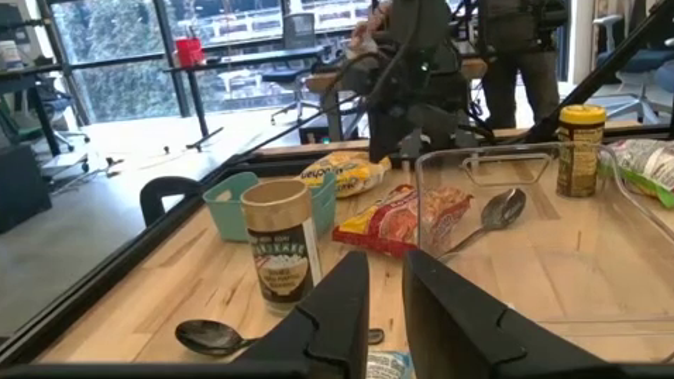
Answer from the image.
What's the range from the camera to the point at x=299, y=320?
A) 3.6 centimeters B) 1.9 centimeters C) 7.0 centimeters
C) 7.0 centimeters

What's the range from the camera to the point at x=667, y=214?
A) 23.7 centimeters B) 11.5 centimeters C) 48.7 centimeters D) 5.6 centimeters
C) 48.7 centimeters

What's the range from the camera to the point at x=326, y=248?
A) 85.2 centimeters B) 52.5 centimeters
B) 52.5 centimeters

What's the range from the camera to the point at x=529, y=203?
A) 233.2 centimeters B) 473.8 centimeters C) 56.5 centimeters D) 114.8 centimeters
C) 56.5 centimeters

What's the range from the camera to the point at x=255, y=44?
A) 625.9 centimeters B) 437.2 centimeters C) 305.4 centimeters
B) 437.2 centimeters

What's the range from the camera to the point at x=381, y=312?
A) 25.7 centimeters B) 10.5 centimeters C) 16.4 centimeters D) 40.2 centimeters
D) 40.2 centimeters

